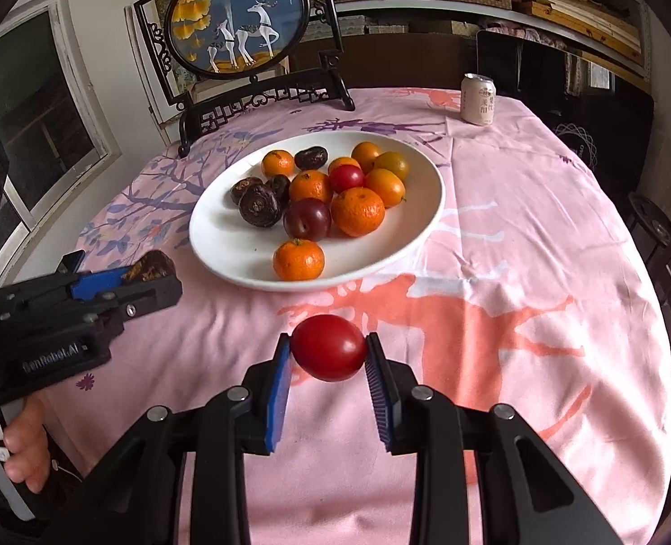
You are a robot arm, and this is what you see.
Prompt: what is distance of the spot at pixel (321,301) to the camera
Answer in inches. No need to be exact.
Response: 8 inches, roughly.

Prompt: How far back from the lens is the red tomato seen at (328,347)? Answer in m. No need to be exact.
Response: Estimated at 0.11 metres.

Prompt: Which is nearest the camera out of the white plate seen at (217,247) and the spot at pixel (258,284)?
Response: I'd say the spot at pixel (258,284).

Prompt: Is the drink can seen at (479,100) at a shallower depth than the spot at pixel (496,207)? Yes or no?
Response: No.

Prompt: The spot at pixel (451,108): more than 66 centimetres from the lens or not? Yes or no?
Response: No.

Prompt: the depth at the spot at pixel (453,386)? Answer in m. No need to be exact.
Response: Maybe 0.15 metres.

